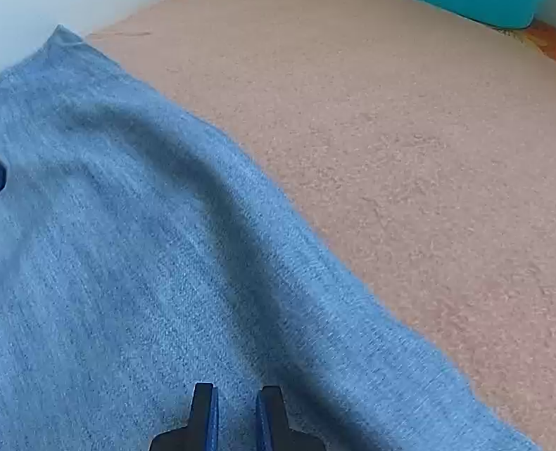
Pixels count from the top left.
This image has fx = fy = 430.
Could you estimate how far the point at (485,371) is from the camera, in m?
0.133 m.

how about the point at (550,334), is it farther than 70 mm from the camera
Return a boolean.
True

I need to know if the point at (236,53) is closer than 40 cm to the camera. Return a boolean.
True

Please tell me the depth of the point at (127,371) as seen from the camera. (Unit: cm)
13.8 cm.

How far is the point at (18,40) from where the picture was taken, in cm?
36.8 cm.

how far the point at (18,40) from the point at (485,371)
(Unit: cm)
48.1 cm.

